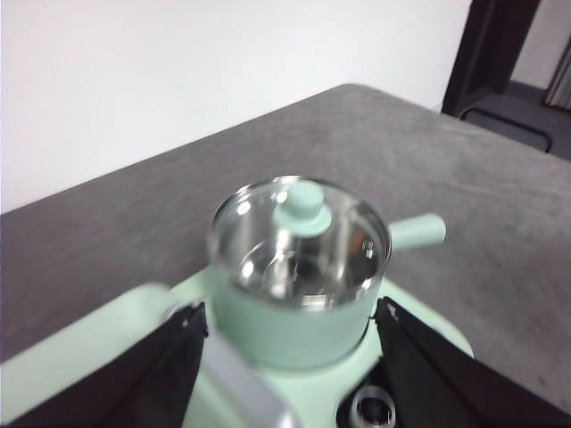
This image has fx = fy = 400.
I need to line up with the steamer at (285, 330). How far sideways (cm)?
left 0.6 cm
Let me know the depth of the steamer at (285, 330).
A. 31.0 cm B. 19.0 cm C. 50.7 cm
A
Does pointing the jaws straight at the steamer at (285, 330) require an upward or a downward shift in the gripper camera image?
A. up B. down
B
